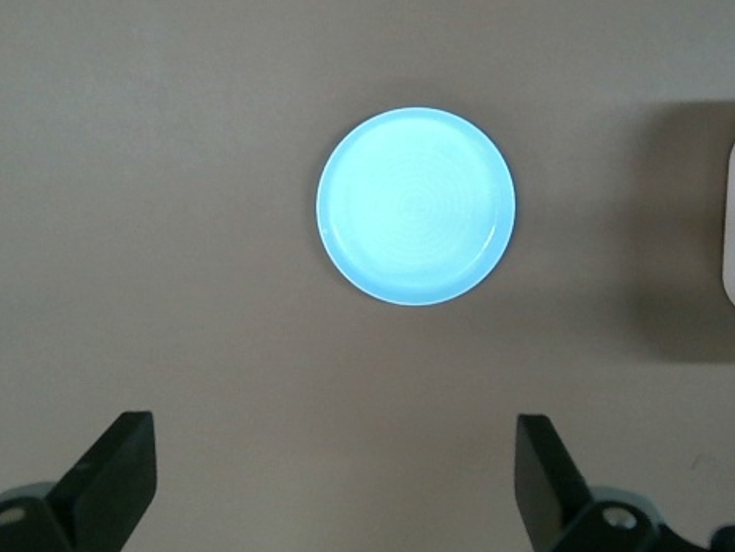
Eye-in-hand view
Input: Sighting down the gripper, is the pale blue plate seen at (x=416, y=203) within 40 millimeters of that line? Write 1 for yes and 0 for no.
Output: 0
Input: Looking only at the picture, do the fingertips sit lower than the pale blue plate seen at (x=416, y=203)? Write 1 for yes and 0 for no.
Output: 1.
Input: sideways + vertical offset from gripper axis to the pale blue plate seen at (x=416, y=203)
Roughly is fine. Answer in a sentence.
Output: It's 51 millimeters right and 38 millimeters up in the gripper's frame.
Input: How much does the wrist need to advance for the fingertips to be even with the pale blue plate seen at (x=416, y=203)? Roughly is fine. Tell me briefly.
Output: Approximately 428 millimeters.
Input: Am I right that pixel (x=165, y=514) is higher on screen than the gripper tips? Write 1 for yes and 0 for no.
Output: 0.
